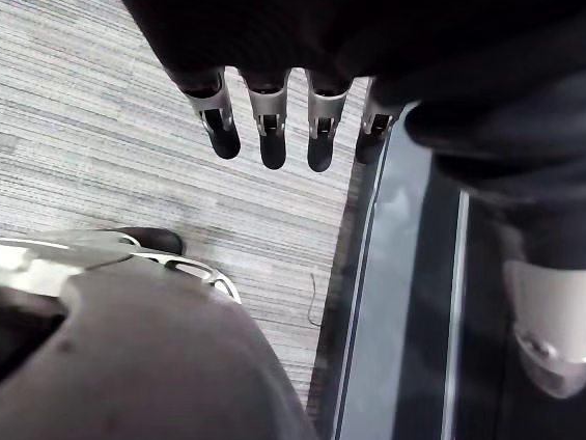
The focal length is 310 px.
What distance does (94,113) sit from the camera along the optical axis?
0.563 meters

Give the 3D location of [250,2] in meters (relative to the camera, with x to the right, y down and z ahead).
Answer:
(-0.008, -0.043, 0.065)

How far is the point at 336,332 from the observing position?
57.1cm

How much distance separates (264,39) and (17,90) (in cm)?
65.0

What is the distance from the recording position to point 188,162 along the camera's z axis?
0.597 meters

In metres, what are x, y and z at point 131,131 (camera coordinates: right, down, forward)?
(-0.280, -0.153, 0.576)

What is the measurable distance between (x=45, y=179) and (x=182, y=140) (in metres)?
0.220

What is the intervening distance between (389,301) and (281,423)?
463 mm

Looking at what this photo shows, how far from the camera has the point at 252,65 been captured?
84 mm

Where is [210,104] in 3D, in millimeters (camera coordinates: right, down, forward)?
(-32, -45, 127)

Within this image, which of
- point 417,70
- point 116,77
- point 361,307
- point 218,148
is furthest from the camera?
point 116,77

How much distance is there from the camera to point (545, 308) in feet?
0.261

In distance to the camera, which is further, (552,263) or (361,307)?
(361,307)

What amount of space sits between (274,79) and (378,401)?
1.737ft

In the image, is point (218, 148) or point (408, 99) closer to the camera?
point (408, 99)

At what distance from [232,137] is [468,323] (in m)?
0.580

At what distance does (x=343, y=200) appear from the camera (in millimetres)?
671

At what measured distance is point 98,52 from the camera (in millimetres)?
575

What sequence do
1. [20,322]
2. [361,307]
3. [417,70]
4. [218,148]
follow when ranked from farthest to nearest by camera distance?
[361,307], [218,148], [20,322], [417,70]

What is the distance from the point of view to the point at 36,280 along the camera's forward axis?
0.149 meters

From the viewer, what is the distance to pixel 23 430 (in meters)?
0.071

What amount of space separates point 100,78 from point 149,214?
244mm

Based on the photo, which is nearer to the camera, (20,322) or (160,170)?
(20,322)
